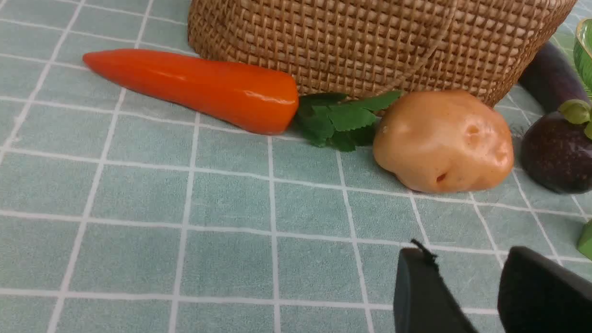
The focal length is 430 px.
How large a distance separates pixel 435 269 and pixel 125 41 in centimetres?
29.9

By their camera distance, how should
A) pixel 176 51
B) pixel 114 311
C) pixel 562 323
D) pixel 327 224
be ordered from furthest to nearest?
pixel 176 51, pixel 327 224, pixel 114 311, pixel 562 323

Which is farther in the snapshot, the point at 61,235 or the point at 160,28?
the point at 160,28

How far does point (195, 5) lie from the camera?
31.6cm

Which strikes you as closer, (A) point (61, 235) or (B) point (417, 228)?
(A) point (61, 235)

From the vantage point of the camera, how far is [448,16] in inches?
10.26

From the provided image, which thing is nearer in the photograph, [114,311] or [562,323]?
[562,323]

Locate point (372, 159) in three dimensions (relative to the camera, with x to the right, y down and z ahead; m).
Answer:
(0.055, -0.005, 0.310)

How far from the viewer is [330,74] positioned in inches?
11.66

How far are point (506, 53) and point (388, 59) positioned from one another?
0.076 m

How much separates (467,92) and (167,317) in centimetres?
22.2

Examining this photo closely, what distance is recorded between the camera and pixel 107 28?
330 millimetres

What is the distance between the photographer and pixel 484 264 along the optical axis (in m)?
0.268

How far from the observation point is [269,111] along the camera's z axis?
27.2 centimetres

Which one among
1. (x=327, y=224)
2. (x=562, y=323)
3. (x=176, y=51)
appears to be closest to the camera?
(x=562, y=323)

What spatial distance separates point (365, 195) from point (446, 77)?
99 mm

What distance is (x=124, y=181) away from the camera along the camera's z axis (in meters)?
0.234

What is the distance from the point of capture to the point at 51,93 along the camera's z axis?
26.6 cm

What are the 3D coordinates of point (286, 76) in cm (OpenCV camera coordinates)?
(-0.6, -6.0, 28.8)

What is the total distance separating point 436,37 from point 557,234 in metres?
0.166

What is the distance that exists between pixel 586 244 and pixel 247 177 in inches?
9.07

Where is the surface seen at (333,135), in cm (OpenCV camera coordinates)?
(2.5, -2.1, 29.0)

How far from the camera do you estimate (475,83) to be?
0.987ft
